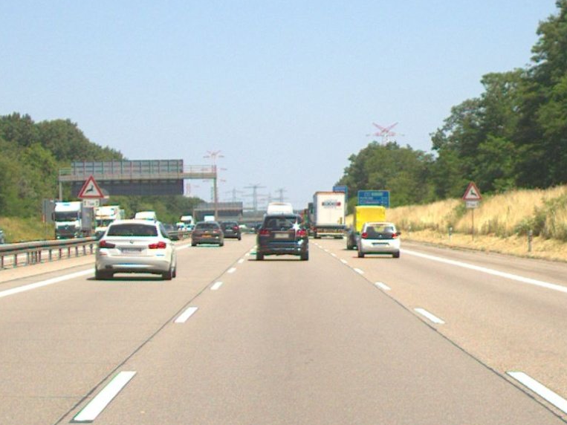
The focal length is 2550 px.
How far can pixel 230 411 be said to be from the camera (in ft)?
64.0

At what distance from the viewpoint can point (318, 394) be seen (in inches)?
845

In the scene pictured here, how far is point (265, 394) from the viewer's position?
21359 millimetres

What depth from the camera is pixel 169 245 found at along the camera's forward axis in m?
59.6

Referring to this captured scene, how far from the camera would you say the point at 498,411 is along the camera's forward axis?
19.6 m
